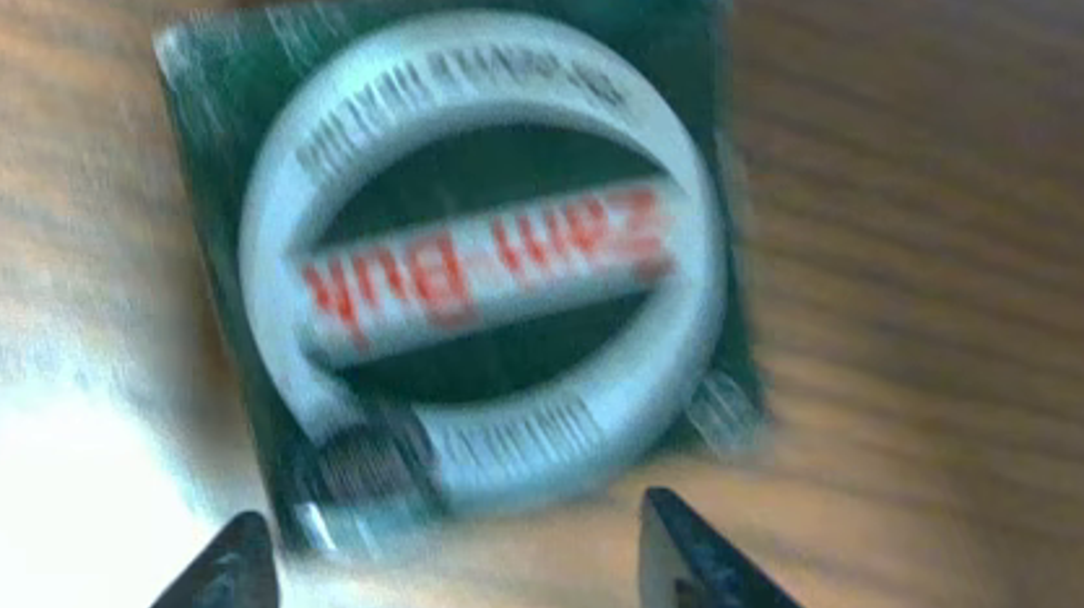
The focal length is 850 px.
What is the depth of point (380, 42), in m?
0.093
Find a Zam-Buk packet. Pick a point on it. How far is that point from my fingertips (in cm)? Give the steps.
Where the fingertips would meet: pixel (432, 573), depth ≈ 9.5 cm
Zam-Buk packet: pixel (451, 133), depth ≈ 9.5 cm
Forward = object depth − fingertip depth = 9.5 − 9.5 = 0.0 cm
Right of the fingertips ≈ 0.2 cm
Down from the fingertips ≈ -4.9 cm
Total distance = √(forward² + right² + down²) = √(0.0² + 0.2² + (-4.9)²) = 4.9 cm
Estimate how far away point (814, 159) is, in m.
0.132
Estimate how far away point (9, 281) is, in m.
0.112
